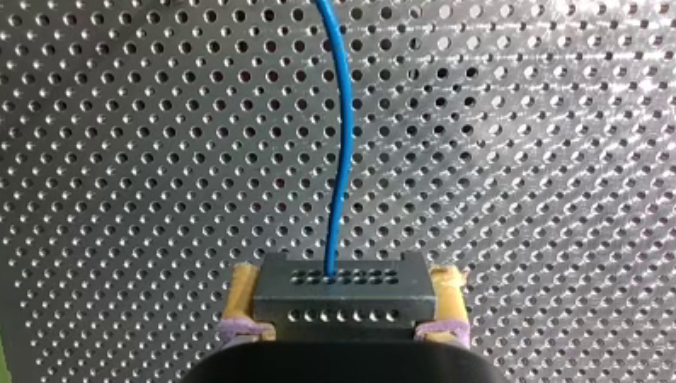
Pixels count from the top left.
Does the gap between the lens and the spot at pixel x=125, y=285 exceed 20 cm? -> yes
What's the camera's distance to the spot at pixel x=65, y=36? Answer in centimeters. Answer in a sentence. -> The camera is separated from the spot at pixel x=65, y=36 by 36.9 cm.
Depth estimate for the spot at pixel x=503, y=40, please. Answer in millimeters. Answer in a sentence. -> The distance between the lens and the spot at pixel x=503, y=40 is 353 mm.
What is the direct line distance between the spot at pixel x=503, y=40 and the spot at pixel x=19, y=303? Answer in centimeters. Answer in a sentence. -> The Euclidean distance from the spot at pixel x=503, y=40 to the spot at pixel x=19, y=303 measures 44.7 cm.
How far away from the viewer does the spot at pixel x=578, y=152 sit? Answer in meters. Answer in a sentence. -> The camera is separated from the spot at pixel x=578, y=152 by 0.377 m.
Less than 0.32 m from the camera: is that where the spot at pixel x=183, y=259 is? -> no
